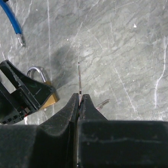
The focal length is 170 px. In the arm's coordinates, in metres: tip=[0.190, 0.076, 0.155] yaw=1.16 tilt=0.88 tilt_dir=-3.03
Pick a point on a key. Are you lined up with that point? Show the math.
Key: pixel (79, 77)
Going straight down, the gripper lands at: (131, 76)
Error right in the picture: about -0.102 m
Error up in the picture: about -0.008 m
Picture right, in the arm's axes = (cos(yaw), sin(yaw)) = (cos(1.16), sin(1.16)) = (0.399, 0.917)
Picture up, in the arm's axes = (-sin(yaw), cos(yaw)) = (-0.917, 0.399)
Move = error right * picture right + error up * picture up = -0.102 * (0.399, 0.917) + (-0.008) * (-0.917, 0.399) = (-0.033, -0.097) m
Goal = tip + move = (0.190, 0.076) + (-0.033, -0.097) = (0.157, -0.021) m
Length of the move = sqrt((-0.033)^2 + (-0.097)^2) = 0.102 m
Lined up (within 0.02 m)? 0.102 >= 0.02, so no
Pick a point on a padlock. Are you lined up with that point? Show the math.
Padlock: pixel (53, 96)
Going straight down, the gripper lands at: (131, 76)
Error right in the picture: about -0.167 m
Error up in the picture: about -0.054 m
Picture right, in the arm's axes = (cos(yaw), sin(yaw)) = (cos(1.16), sin(1.16)) = (0.399, 0.917)
Picture up, in the arm's axes = (-sin(yaw), cos(yaw)) = (-0.917, 0.399)
Move = error right * picture right + error up * picture up = -0.167 * (0.399, 0.917) + (-0.054) * (-0.917, 0.399) = (-0.017, -0.175) m
Goal = tip + move = (0.190, 0.076) + (-0.017, -0.175) = (0.173, -0.099) m
Length of the move = sqrt((-0.017)^2 + (-0.175)^2) = 0.176 m
Lined up (within 0.02 m)? 0.176 >= 0.02, so no
